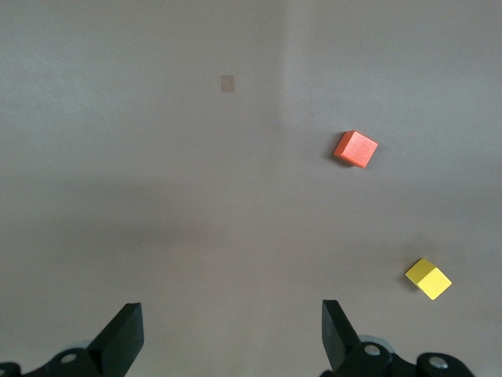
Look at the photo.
The separation between the fingertips and the orange cube measures 0.427 m.
